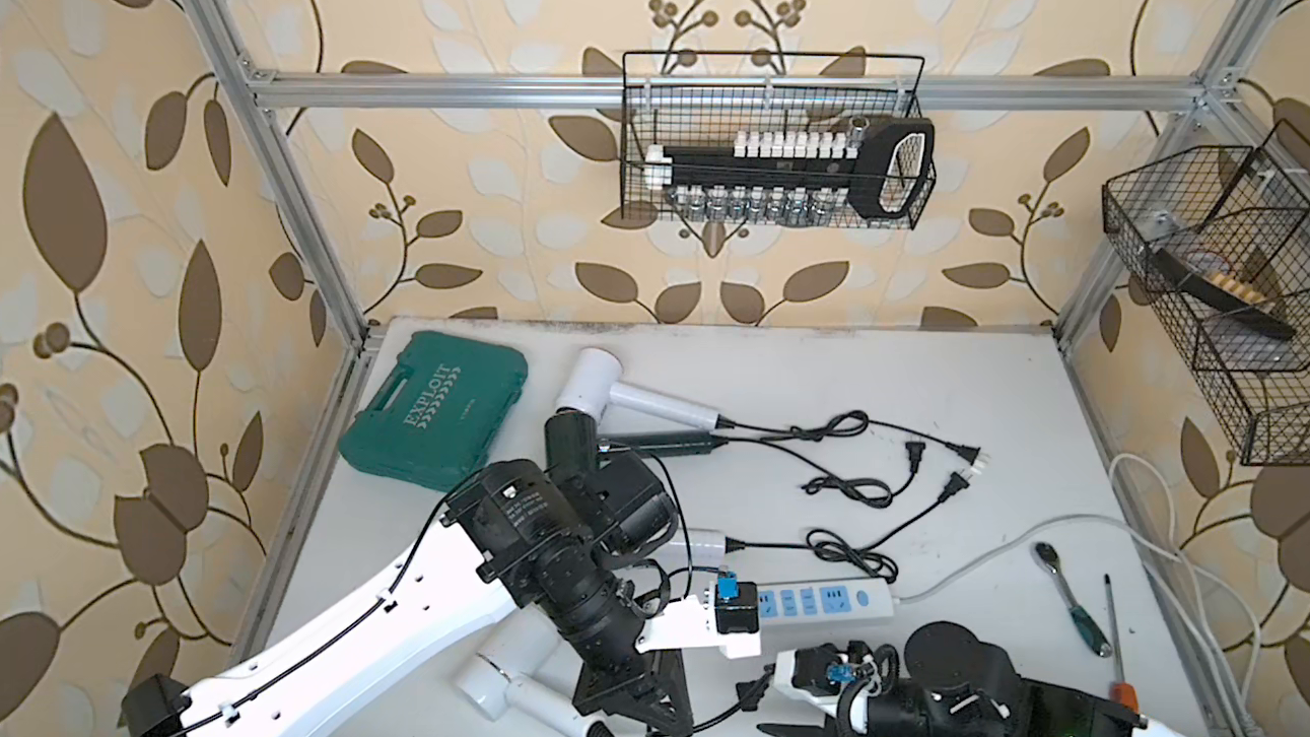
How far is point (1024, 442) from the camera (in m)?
1.082
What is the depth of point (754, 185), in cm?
87.1
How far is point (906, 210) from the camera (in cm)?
90.5
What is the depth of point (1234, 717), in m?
0.832
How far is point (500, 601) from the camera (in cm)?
44.8
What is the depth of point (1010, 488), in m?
1.035
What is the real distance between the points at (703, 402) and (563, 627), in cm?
61.4
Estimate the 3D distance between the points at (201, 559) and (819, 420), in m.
0.827
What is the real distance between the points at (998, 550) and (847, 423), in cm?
26.5
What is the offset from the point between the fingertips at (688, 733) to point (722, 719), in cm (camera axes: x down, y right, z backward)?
-0.8, 2.8, -0.7
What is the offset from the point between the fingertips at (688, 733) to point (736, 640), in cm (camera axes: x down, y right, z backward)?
-9.1, 3.3, 5.3
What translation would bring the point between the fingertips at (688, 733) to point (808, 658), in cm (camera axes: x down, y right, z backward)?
-6.3, 9.4, 0.9
